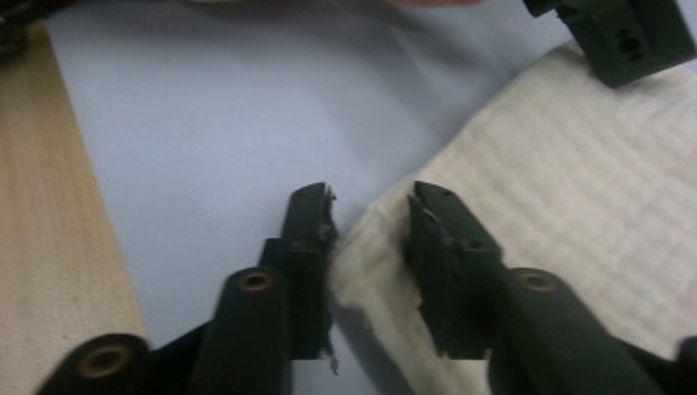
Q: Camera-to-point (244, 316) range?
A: 2.4 inches.
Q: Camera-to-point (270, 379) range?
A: 2.0 inches.
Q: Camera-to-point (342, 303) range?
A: 3.6 inches.
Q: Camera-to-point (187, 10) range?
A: 5.9 inches.
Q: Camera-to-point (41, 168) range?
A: 5.0 inches.
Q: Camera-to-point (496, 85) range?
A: 5.7 inches.
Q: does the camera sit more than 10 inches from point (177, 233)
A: no
